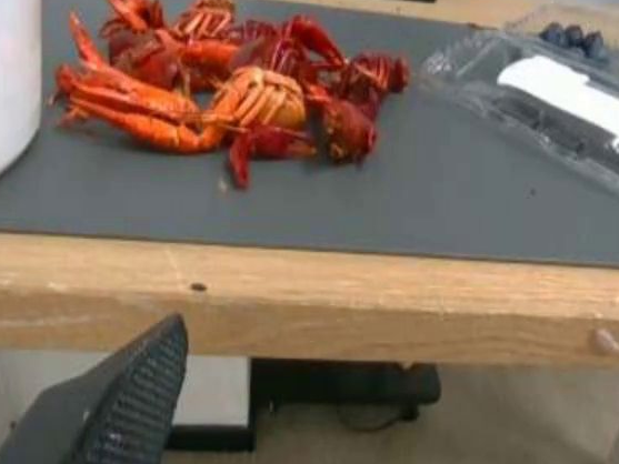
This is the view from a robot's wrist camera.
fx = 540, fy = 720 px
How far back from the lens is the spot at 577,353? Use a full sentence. The spot at 577,353 has a depth from the camera of 21.9 centimetres.
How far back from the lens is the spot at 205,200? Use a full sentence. The spot at 205,200 has a depth from the camera of 25.7 centimetres.
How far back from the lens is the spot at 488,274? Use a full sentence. The spot at 488,274 has a depth from the camera of 23.1 centimetres.
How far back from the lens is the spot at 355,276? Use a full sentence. The spot at 355,276 has a depth from the camera of 22.2 centimetres.
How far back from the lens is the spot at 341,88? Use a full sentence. The spot at 341,88 has a depth from the camera of 35.2 centimetres.
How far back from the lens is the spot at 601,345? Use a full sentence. The spot at 601,345 has a depth from the camera of 21.8 centimetres.
